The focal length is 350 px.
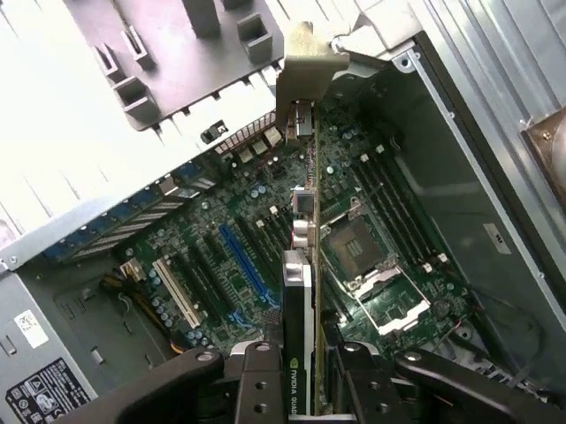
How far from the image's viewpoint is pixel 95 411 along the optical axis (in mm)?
74

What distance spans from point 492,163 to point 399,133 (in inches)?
4.83

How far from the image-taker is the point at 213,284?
39.4cm

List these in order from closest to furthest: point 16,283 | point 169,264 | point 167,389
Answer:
point 167,389 → point 16,283 → point 169,264

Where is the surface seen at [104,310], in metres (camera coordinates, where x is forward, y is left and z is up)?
(0.320, 0.164, -0.087)

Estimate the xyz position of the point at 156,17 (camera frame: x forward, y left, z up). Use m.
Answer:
(0.401, 0.147, 0.232)

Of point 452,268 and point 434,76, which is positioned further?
point 452,268

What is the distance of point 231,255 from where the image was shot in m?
0.396

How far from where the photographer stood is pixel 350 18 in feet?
1.362

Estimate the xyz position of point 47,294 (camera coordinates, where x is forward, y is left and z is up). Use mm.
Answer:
(262, 178, -60)

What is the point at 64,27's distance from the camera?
15.92 inches

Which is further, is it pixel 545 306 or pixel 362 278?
pixel 362 278

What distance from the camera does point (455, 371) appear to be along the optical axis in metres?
0.092

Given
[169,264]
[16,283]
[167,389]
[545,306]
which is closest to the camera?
[167,389]

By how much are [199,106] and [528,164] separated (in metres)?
0.414

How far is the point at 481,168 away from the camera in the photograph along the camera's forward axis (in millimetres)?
255

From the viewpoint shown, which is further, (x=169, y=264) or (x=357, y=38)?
(x=169, y=264)

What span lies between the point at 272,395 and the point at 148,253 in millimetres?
346

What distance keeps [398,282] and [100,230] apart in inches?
12.40

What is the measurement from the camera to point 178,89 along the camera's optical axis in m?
0.405

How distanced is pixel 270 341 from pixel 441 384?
0.052 metres

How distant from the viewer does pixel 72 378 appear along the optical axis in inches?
9.80

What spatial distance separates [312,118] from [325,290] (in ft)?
0.941
